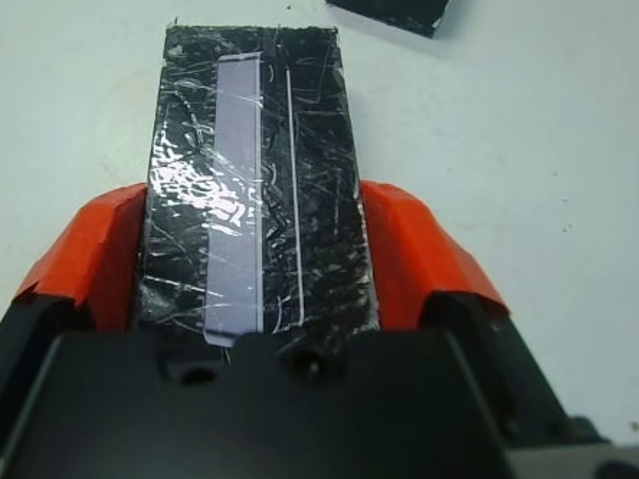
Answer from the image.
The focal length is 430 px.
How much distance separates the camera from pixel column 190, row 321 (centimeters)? 9.5 cm
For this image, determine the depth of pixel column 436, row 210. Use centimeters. 14.7 cm
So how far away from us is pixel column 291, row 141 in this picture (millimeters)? 120 mm
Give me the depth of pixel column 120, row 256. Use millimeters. 93 mm
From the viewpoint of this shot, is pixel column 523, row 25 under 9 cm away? no
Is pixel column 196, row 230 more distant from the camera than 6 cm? yes
